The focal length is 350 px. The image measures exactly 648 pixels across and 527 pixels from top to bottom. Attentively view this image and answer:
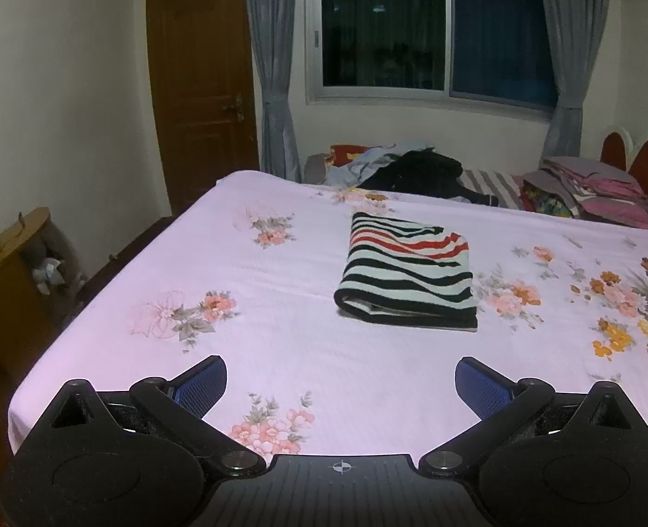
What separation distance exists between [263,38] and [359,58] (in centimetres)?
61.2

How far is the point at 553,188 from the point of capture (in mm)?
1359

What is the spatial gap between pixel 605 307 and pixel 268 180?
34.25 inches

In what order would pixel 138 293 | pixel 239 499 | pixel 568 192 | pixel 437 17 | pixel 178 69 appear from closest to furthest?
pixel 239 499 < pixel 138 293 < pixel 568 192 < pixel 437 17 < pixel 178 69

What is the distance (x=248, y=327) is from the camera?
501 mm

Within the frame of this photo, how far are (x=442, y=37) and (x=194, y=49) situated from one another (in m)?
1.62

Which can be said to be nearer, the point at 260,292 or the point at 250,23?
the point at 260,292

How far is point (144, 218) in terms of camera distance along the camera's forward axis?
2455 millimetres

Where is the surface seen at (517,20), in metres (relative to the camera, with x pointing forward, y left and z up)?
(1.536, -1.180, 1.554)

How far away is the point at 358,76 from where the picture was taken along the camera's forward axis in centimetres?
198.6

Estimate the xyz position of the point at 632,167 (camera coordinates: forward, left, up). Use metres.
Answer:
(1.352, -1.756, 0.582)

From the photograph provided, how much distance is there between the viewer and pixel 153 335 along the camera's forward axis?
48.3cm

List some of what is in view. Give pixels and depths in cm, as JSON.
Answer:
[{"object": "brown door", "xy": [198, 84], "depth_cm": 205.9}, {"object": "shirt", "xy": [408, 275], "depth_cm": 54.5}, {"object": "bed", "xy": [296, 354], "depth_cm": 45.7}]

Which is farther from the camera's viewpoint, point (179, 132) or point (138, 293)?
point (179, 132)

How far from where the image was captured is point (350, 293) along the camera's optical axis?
522 millimetres

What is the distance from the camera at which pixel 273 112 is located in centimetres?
199.0

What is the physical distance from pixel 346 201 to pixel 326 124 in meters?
1.45

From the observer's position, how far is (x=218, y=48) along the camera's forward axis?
1906 millimetres
